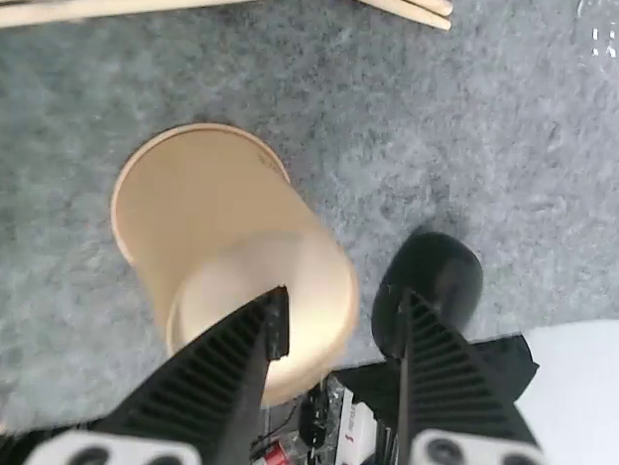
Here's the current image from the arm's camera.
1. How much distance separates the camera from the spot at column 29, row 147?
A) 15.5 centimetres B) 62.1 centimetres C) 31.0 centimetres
A
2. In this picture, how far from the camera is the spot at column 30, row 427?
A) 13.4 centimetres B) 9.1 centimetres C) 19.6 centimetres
C
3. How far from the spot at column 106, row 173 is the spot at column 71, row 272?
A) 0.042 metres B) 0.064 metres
A
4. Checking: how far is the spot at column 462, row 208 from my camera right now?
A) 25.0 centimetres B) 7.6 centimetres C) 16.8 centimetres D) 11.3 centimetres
A
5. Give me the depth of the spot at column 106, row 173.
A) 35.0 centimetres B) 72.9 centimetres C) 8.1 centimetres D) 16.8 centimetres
D
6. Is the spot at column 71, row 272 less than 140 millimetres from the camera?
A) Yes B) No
B
